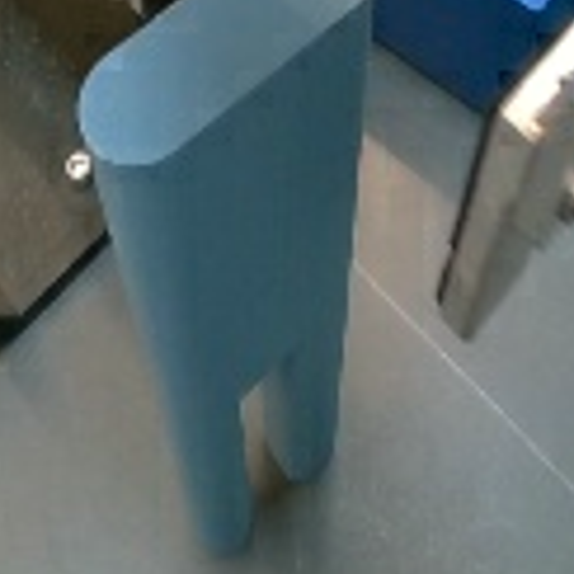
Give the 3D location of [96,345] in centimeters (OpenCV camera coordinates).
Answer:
(-6.9, 1.6, 26.6)

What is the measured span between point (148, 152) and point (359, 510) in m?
0.156

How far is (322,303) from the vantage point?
17.8 centimetres

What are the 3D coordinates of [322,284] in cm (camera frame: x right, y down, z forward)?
(0.8, -0.1, 17.3)

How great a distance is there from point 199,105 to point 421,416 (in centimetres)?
16.3

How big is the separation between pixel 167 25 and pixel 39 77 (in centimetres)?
21.2

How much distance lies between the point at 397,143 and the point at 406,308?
59 mm

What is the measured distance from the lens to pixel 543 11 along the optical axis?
0.266 m

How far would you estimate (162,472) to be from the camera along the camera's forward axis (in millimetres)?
247

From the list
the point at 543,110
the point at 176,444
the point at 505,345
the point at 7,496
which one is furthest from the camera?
the point at 505,345

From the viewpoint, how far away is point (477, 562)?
235mm

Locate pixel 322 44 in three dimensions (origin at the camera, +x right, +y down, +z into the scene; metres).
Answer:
(0.006, -0.030, 0.121)

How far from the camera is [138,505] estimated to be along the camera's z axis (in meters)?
0.242

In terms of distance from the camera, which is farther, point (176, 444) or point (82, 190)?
point (82, 190)

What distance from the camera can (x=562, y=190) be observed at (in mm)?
107

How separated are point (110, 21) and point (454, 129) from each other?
0.142m

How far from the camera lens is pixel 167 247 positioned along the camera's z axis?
0.408 ft

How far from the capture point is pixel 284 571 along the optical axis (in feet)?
0.767

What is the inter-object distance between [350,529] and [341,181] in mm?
115

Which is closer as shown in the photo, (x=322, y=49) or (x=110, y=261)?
(x=322, y=49)

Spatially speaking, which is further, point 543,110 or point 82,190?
point 82,190

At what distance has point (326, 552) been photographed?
9.29 inches

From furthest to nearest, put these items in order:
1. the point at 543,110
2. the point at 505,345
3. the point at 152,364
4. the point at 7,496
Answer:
the point at 505,345 > the point at 7,496 > the point at 152,364 > the point at 543,110
